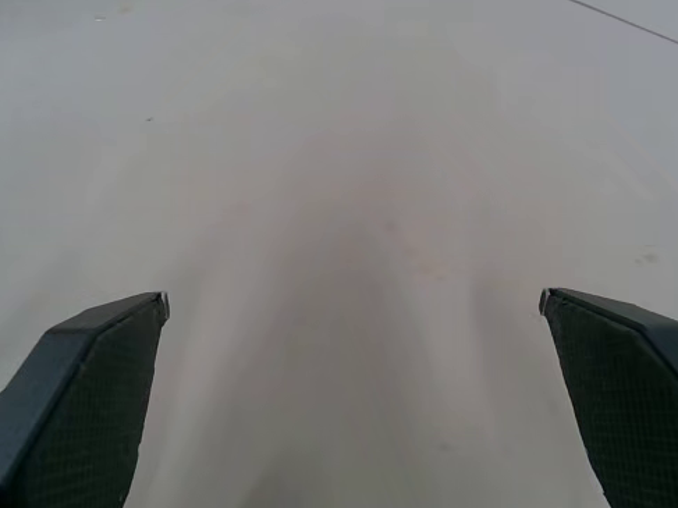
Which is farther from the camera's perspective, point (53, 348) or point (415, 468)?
point (415, 468)

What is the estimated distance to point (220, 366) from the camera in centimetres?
13.0

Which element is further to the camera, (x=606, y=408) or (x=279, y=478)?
(x=279, y=478)

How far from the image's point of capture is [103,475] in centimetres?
7.0

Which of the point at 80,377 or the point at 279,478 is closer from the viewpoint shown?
the point at 80,377

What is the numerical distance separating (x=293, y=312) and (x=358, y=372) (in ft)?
0.078

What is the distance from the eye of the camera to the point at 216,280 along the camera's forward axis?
0.480 feet

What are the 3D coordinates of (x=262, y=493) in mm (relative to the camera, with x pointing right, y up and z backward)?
(-16, -49, -110)

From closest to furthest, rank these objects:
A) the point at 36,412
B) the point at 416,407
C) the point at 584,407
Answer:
the point at 36,412, the point at 584,407, the point at 416,407

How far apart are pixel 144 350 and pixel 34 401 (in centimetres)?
2.9

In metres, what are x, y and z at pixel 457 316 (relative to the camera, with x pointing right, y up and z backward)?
(0.031, -0.017, -0.145)

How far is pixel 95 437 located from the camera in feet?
0.224

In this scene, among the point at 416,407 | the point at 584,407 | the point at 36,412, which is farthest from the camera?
the point at 416,407

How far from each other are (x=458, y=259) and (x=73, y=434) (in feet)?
0.385

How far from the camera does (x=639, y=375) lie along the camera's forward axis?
72mm

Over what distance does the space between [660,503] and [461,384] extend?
6.4 centimetres

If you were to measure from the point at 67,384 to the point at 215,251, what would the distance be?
9.1 centimetres

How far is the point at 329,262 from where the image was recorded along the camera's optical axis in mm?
154

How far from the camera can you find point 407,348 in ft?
0.451

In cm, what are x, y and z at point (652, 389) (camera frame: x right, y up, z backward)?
(3.9, -1.7, -6.9)

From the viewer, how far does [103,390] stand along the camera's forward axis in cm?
7.1

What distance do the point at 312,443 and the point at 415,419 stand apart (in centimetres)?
2.4

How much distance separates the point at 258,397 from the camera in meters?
0.125
